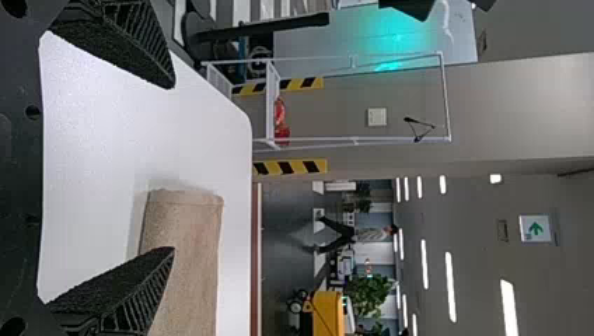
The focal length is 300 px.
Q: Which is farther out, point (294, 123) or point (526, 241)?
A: Looks like point (526, 241).
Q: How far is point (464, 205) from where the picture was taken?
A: 4.93 m.
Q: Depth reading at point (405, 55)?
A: The depth is 1.97 m.
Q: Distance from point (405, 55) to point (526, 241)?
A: It comes to 2.01 m.
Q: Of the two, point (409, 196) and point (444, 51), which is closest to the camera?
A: Point (444, 51) is closer to the camera.
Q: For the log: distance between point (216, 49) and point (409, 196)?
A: Close to 9.06 m.
